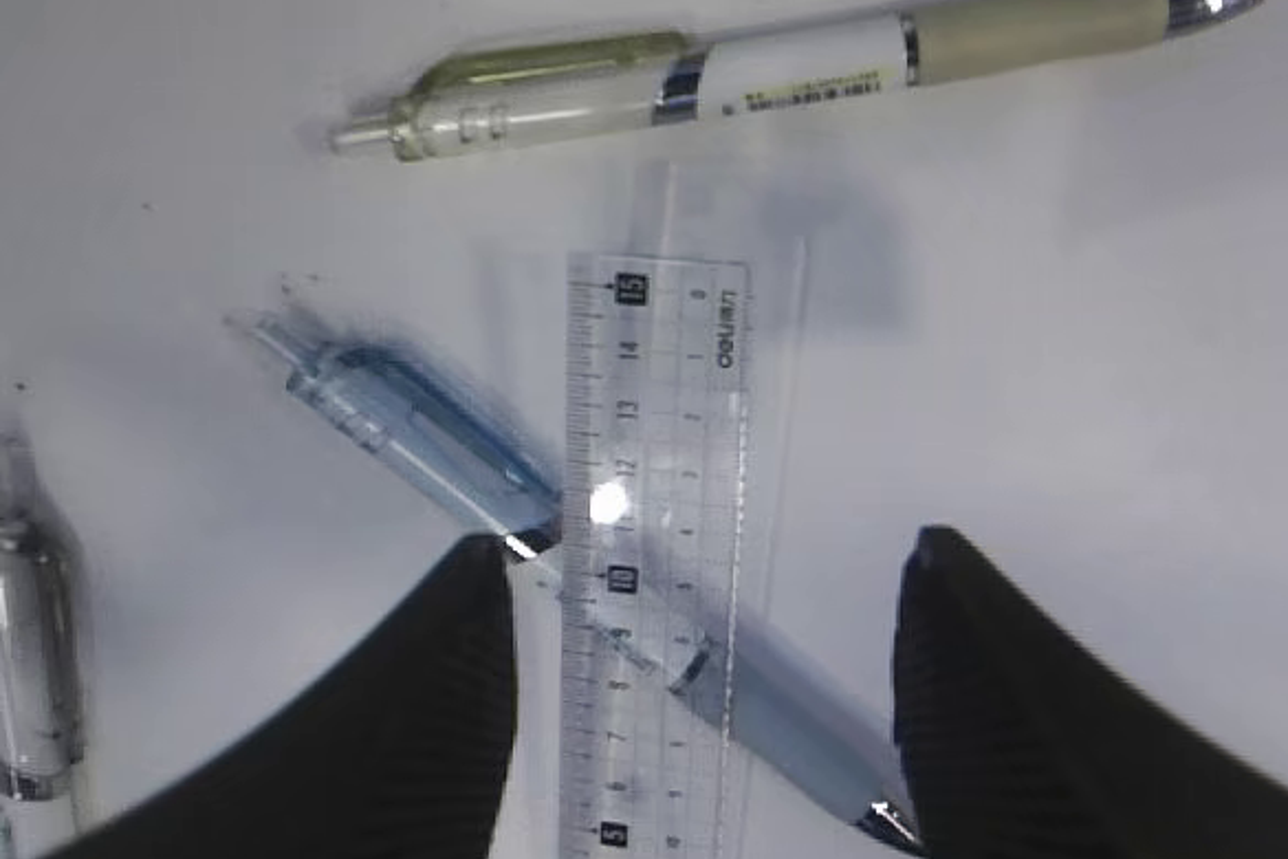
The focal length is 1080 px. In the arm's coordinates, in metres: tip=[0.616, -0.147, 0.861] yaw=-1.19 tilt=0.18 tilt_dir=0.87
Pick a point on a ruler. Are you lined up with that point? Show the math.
Ruler: at (657, 327)
Spot straight below the gripper: (718, 403)
Offset right in the image ≈ -0.009 m
Offset up in the image ≈ 0.013 m
Image right, in the arm's axes = (cos(yaw), sin(yaw)) = (cos(-1.19), sin(-1.19)) = (0.372, -0.928)
Image up, in the arm's axes = (-sin(yaw), cos(yaw)) = (0.928, 0.372)
Move = offset right × image right + offset up × image up = -0.009 × (0.372, -0.928) + 0.013 × (0.928, 0.372) = (0.009, 0.013) m
Target = tip + move = (0.616, -0.147) + (0.009, 0.013) = (0.625, -0.134) m
Distance to move = √(0.009² + 0.013²) = 0.016 m
Lined up (within 0.02 m)? 0.016 < 0.02, so yes
